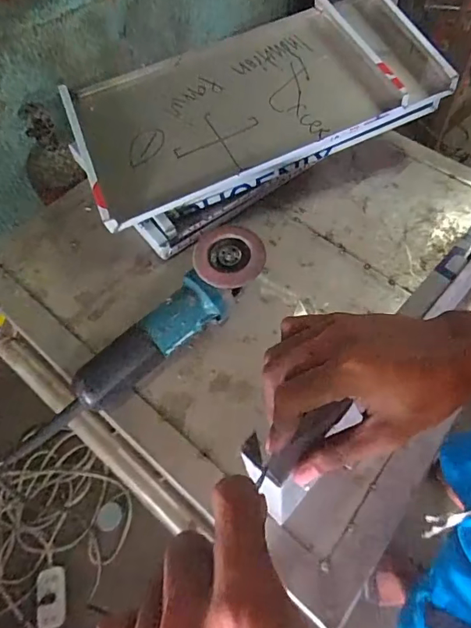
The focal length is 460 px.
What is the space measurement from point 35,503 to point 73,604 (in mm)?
258

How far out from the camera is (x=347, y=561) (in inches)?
20.83

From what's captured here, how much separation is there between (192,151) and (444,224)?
1.387 ft

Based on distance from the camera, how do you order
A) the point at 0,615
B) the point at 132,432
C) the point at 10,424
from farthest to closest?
the point at 10,424 → the point at 0,615 → the point at 132,432

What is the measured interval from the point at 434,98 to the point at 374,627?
45.30 inches

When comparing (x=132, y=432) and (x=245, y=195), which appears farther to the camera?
(x=245, y=195)

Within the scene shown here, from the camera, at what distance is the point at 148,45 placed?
123.5 cm

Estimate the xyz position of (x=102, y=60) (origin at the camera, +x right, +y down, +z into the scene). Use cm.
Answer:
(-35.3, -67.6, 118.2)

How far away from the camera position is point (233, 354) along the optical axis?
65.5 centimetres

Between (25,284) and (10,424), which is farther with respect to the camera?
(10,424)

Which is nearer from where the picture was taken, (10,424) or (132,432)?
(132,432)

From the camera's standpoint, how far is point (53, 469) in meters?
1.358

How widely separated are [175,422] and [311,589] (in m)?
0.232

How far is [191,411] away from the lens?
0.618m

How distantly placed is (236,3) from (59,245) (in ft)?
3.256

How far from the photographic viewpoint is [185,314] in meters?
0.604

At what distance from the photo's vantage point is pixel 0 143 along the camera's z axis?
1147mm

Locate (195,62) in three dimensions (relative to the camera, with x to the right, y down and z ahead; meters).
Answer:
(-0.069, -0.438, 0.757)

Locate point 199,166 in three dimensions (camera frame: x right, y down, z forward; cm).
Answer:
(-5.5, -23.6, 71.4)

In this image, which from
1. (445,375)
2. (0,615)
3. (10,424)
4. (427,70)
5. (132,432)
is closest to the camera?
(445,375)

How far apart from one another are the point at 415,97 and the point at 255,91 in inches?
10.33

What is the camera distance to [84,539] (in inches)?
51.48

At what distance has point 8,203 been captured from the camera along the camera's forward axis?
50.85 inches
